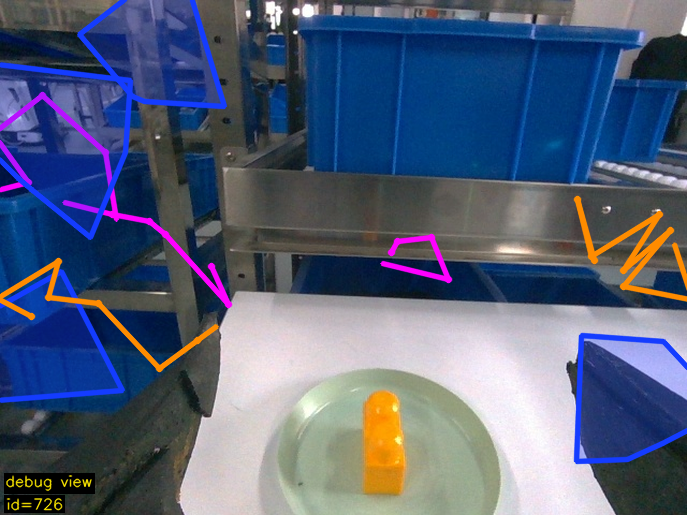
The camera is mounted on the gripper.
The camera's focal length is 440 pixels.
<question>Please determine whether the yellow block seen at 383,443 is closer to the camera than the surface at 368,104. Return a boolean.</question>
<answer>true</answer>
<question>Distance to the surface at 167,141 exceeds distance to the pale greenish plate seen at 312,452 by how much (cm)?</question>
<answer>How much farther the surface at 167,141 is than the pale greenish plate seen at 312,452 from the camera: 20.5 centimeters.</answer>
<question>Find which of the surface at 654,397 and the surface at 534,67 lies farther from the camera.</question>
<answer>For the surface at 654,397 versus the surface at 534,67, the deeper object is the surface at 534,67.</answer>
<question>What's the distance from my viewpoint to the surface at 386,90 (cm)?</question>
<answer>From the viewpoint of this photo, the surface at 386,90 is 45.5 centimeters away.</answer>
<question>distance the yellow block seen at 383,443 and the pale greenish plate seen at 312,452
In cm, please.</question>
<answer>The Euclidean distance from the yellow block seen at 383,443 to the pale greenish plate seen at 312,452 measures 8.0 centimeters.</answer>
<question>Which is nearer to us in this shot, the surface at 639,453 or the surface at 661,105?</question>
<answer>Between the surface at 639,453 and the surface at 661,105, the one more in the foreground is the surface at 639,453.</answer>
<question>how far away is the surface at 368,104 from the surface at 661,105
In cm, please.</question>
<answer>Between the surface at 661,105 and the surface at 368,104, the distance is 81.6 centimeters.</answer>
